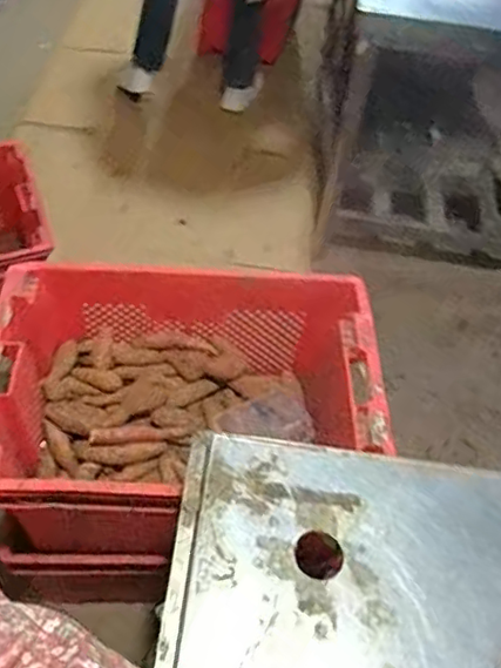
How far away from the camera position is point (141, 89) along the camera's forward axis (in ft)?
8.05

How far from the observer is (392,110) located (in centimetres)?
182.5

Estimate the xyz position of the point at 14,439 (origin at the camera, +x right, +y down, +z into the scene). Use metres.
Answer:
(-0.426, 0.189, 1.195)

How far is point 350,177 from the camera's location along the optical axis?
1.92 meters

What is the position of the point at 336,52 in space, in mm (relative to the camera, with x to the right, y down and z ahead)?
(276, -928, 2229)

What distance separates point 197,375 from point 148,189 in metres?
0.99

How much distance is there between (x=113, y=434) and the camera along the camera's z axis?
119.5cm

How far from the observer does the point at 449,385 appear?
1.76 metres

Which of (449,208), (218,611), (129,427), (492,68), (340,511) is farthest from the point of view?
(449,208)

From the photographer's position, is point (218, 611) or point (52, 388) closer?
point (218, 611)

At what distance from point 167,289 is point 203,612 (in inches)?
27.59

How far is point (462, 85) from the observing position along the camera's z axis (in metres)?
1.82

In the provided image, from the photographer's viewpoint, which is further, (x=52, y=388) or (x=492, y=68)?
(x=492, y=68)

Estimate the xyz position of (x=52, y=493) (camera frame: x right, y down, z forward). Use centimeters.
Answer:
(-28.2, 22.5, 94.6)

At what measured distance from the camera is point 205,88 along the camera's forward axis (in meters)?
2.45

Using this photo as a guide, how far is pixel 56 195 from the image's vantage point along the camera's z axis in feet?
7.43

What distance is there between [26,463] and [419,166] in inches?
53.48

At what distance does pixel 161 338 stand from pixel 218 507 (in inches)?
23.18

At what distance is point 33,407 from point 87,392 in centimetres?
10.1

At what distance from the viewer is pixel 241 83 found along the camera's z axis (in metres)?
2.45

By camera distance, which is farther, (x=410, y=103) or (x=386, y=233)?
(x=386, y=233)

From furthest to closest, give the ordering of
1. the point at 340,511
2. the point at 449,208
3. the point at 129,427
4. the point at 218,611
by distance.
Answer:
the point at 449,208 > the point at 129,427 > the point at 340,511 > the point at 218,611

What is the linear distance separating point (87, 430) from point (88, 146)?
1.41m
